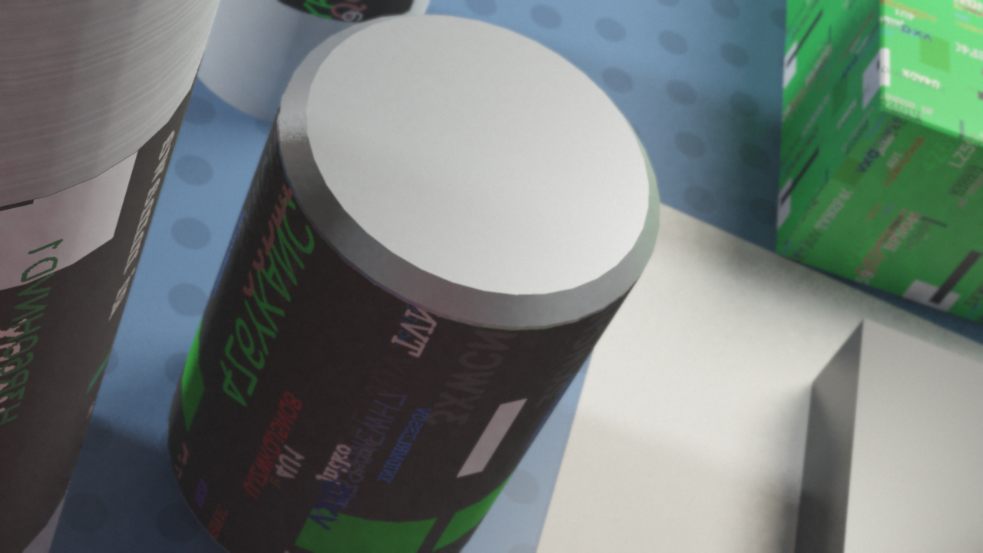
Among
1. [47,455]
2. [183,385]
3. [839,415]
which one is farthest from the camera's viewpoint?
[839,415]

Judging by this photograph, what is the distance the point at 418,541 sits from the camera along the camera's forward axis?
1.276 feet

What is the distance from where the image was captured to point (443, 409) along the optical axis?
0.35m

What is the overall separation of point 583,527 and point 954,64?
6.21 inches

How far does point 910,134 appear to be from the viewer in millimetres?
474

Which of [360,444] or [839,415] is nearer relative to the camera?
[360,444]

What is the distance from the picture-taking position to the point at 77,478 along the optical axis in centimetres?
40.4

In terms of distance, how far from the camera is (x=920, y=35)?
492 mm

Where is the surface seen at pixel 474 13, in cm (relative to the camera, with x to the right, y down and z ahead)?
(-0.5, -7.4, 53.3)

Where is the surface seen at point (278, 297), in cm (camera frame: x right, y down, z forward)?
(-3.9, 0.4, 34.5)

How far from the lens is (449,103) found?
350mm

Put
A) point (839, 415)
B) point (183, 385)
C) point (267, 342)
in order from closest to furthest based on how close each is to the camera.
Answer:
point (267, 342) → point (183, 385) → point (839, 415)

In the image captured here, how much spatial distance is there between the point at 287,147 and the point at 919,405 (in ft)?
0.64

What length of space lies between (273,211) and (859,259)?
0.22 m

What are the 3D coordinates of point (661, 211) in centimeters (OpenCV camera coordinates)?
(4.6, -1.7, 51.0)

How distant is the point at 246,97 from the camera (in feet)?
1.57

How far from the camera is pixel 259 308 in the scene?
35.2cm

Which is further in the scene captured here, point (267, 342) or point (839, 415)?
point (839, 415)

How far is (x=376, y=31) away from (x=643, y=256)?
6.5cm

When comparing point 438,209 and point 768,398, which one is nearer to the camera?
point 438,209

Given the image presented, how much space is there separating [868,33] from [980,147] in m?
0.05

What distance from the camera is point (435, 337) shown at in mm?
330
